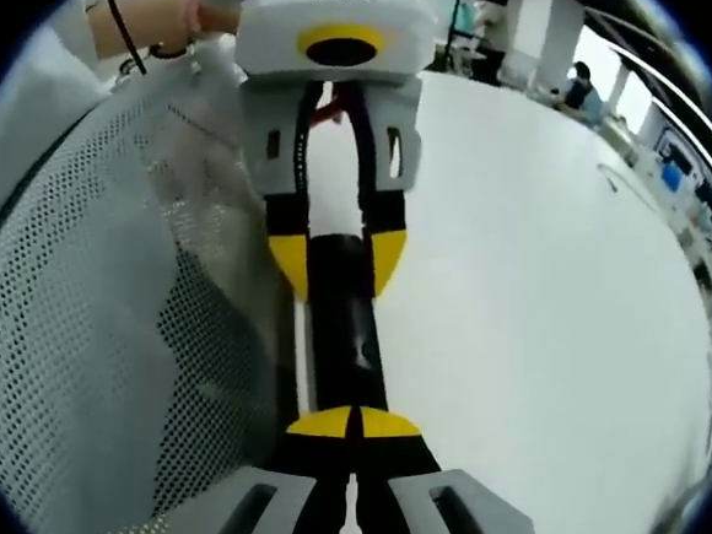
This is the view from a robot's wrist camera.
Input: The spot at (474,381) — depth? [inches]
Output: About 5.6 in
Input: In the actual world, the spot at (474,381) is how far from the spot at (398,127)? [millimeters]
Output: About 155 mm
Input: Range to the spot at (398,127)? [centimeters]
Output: About 11.6 cm
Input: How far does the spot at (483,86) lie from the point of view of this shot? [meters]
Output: About 0.541 m
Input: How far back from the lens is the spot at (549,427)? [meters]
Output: About 0.120 m
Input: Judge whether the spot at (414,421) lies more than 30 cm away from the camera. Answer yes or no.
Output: No
